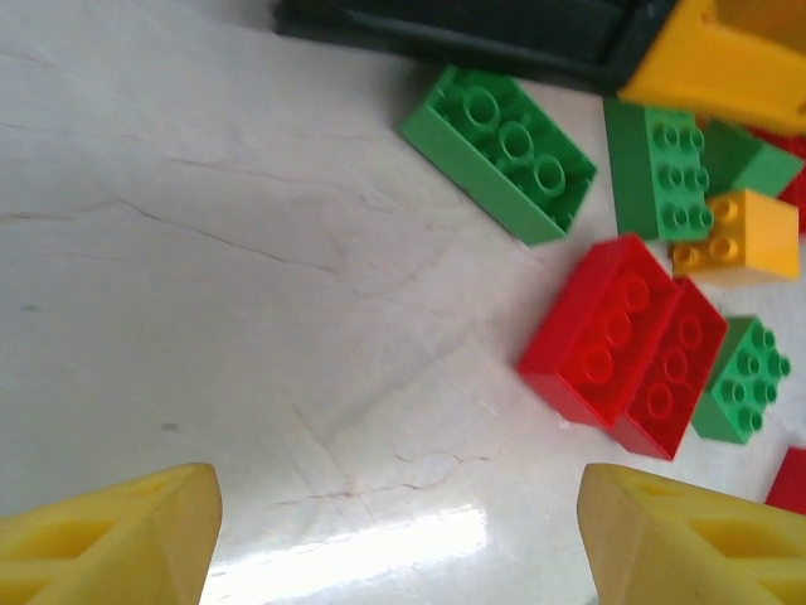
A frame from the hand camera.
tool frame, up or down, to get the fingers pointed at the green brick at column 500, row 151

up

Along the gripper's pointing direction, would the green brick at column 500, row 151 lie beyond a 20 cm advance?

nope

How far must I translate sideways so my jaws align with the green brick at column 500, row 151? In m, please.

right 0.033 m

